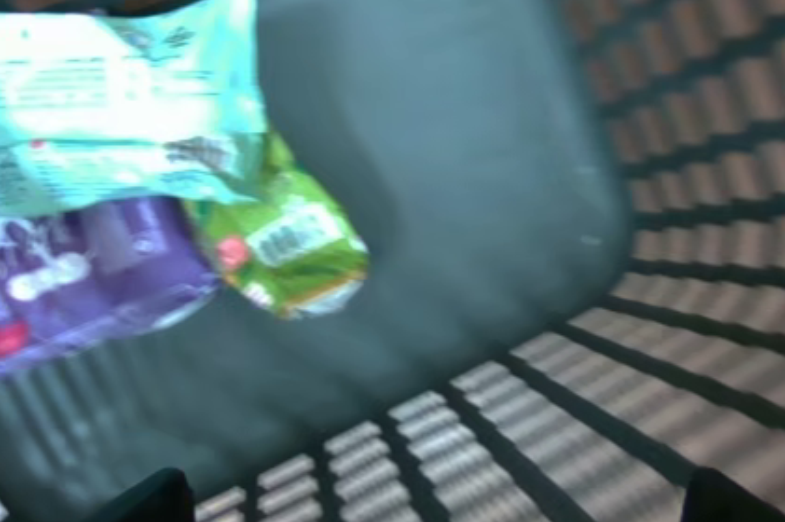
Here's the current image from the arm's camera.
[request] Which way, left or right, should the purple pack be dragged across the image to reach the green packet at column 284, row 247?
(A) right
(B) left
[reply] A
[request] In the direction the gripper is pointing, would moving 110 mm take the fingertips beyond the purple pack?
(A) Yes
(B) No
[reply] B
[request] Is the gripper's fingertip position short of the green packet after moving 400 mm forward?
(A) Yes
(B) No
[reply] B
